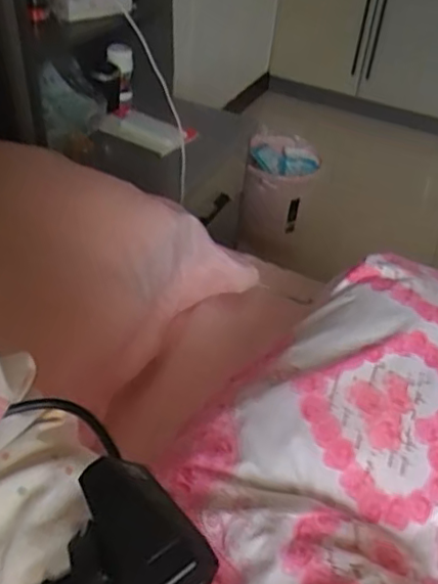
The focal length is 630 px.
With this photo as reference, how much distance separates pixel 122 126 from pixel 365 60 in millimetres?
1675

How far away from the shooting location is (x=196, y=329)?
820 mm

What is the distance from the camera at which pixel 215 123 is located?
1.49m

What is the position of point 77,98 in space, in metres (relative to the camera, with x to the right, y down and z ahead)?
(-0.303, -0.413, 1.337)

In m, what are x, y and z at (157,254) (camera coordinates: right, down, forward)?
(-0.077, -0.048, 0.795)

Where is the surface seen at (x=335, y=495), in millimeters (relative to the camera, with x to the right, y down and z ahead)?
(100, 174, 556)

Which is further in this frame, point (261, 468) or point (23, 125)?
point (23, 125)

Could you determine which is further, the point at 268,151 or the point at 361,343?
the point at 268,151

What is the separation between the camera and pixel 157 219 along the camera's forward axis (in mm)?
800

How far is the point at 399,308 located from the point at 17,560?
469mm

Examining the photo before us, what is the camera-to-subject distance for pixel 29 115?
106.1cm

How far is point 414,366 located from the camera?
0.62 meters

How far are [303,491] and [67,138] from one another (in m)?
0.92

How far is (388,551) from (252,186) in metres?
1.36

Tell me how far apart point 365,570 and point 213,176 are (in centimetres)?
112.7

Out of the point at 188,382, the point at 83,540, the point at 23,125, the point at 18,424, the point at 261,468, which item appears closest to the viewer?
the point at 83,540

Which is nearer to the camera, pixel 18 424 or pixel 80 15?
pixel 18 424

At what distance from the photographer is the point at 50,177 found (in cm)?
80.8

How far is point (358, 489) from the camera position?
56.3cm

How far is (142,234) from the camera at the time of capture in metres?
0.79

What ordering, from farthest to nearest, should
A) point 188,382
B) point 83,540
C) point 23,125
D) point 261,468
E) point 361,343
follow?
point 23,125, point 188,382, point 361,343, point 261,468, point 83,540

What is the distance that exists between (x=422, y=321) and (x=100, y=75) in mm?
1008

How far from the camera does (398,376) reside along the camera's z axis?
2.002ft
